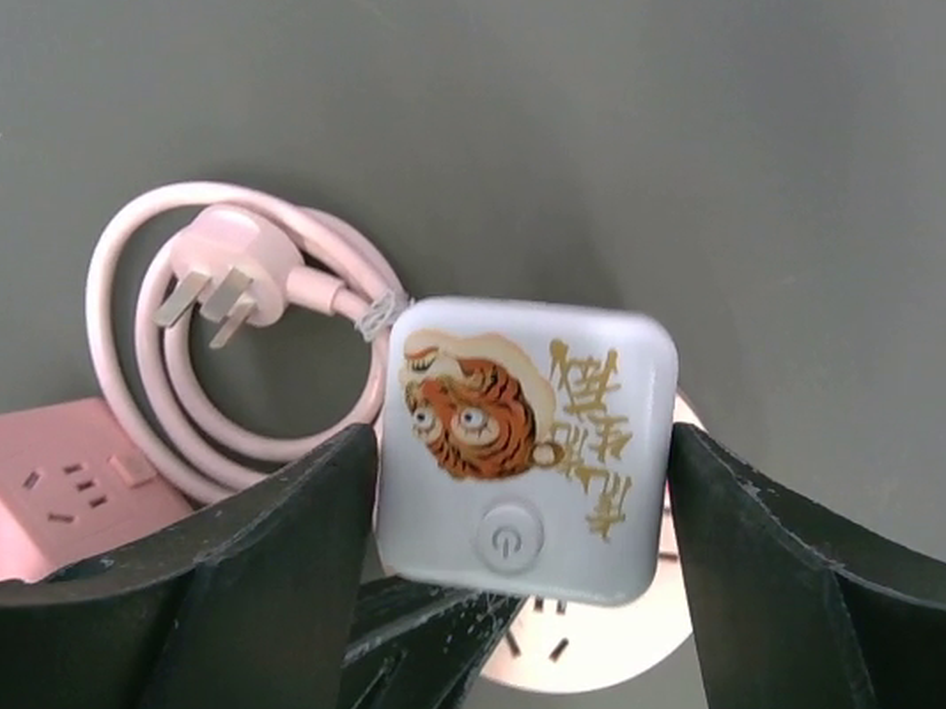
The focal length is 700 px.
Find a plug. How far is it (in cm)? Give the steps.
Location: (232, 259)
Opposite edges: (176, 236), (271, 323)
Span in pixels = √((271 - 176)² + (323 - 236)²) = 129 px
Actual span ≈ 3.7 cm
Depth = focal length × actual span / span in pixels = 700 × 3.7 / 129 = 20.1 cm
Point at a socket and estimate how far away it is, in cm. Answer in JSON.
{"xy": [564, 647], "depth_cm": 19.6}
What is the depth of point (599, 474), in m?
0.130
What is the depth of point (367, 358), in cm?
22.8
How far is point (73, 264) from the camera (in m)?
0.240
